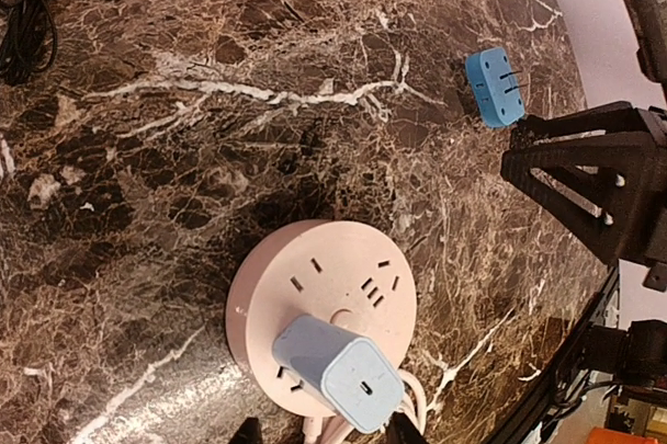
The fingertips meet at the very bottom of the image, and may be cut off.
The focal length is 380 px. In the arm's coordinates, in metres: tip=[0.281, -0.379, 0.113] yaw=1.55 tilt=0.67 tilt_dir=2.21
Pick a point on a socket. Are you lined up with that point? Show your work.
Socket: pixel (338, 297)
Spot straight below the gripper: (227, 348)
Error right in the image: about 0.051 m
Error up in the image: about 0.021 m
Image right, in the arm's axes = (cos(yaw), sin(yaw)) = (cos(1.55), sin(1.55)) = (0.021, 1.000)
Image up, in the arm's axes = (-sin(yaw), cos(yaw)) = (-1.000, 0.021)
Move = error right * image right + error up * image up = 0.051 * (0.021, 1.000) + 0.021 * (-1.000, 0.021) = (-0.020, 0.051) m
Target = tip + move = (0.281, -0.379) + (-0.020, 0.051) = (0.261, -0.328) m
Distance to move = sqrt((-0.020)^2 + 0.051^2) = 0.055 m
Lined up (within 0.02 m)? 0.055 >= 0.02, so no
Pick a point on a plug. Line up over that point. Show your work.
Plug: pixel (343, 372)
Spot straight below the gripper: (227, 348)
Error right in the image: about 0.025 m
Error up in the image: about 0.004 m
Image right, in the arm's axes = (cos(yaw), sin(yaw)) = (cos(1.55), sin(1.55)) = (0.021, 1.000)
Image up, in the arm's axes = (-sin(yaw), cos(yaw)) = (-1.000, 0.021)
Move = error right * image right + error up * image up = 0.025 * (0.021, 1.000) + 0.004 * (-1.000, 0.021) = (-0.003, 0.025) m
Target = tip + move = (0.281, -0.379) + (-0.003, 0.025) = (0.278, -0.354) m
Distance to move = sqrt((-0.003)^2 + 0.025^2) = 0.025 m
Lined up before the move (within 0.02 m)? 0.025 >= 0.02, so no
